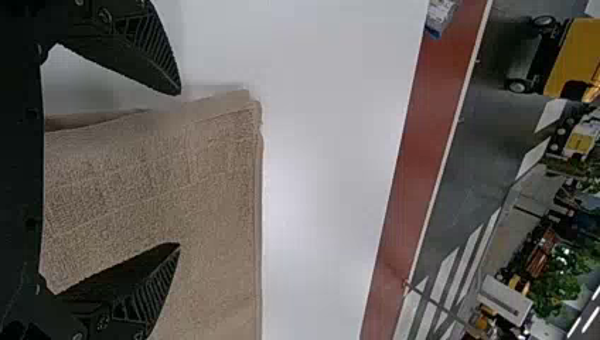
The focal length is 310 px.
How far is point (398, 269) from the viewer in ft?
10.386

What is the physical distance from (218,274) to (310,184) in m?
0.139

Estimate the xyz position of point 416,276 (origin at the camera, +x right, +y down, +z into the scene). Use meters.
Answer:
(1.400, 1.300, 3.667)

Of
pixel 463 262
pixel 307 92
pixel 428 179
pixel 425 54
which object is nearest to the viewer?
pixel 307 92

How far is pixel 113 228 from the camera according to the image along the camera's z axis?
210mm

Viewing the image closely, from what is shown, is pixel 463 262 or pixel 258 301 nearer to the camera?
pixel 258 301

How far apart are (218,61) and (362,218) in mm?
325

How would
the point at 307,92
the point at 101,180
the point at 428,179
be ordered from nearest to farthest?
the point at 101,180
the point at 307,92
the point at 428,179

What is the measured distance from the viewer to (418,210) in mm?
2916

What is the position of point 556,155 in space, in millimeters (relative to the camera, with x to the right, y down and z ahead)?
(5807, -308, 6864)

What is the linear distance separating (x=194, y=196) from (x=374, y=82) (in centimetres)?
24.3

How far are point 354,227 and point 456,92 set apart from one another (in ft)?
8.273

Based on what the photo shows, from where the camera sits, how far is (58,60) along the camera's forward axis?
173 mm

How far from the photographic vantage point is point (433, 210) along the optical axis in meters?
3.237

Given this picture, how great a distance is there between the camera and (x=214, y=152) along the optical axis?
0.237 meters

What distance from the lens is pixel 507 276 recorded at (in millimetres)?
8400

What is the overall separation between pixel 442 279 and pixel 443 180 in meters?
2.140

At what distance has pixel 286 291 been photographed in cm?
40.6

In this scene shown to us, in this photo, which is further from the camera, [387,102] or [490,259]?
[490,259]

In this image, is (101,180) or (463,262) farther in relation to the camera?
(463,262)

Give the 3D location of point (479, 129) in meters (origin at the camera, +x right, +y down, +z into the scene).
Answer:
(1.922, -0.420, 3.274)

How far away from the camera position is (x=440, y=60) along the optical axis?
84.90 inches

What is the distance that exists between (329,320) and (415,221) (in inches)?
105.80
